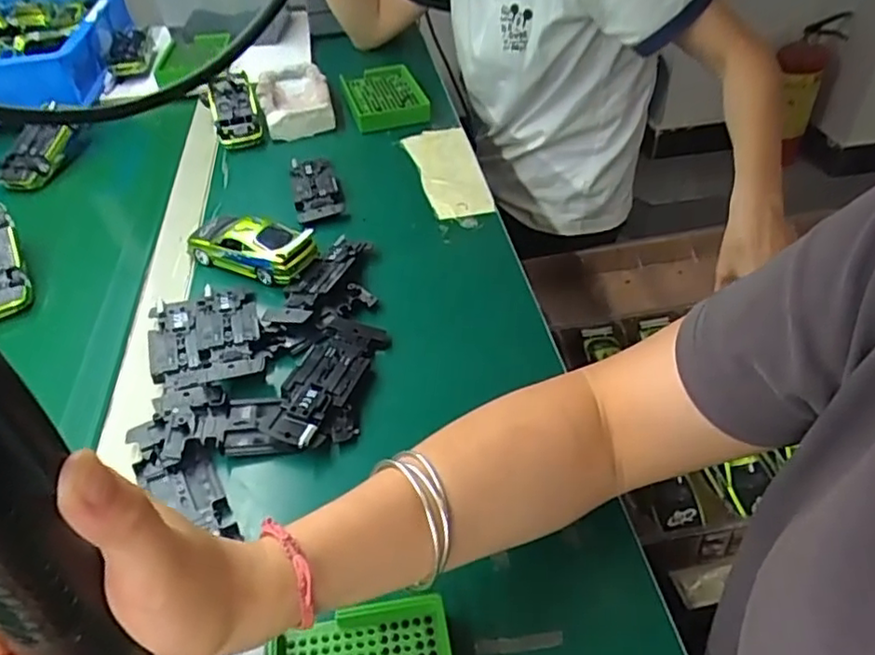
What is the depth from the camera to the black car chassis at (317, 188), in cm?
68.8
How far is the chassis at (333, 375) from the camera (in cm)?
48.1
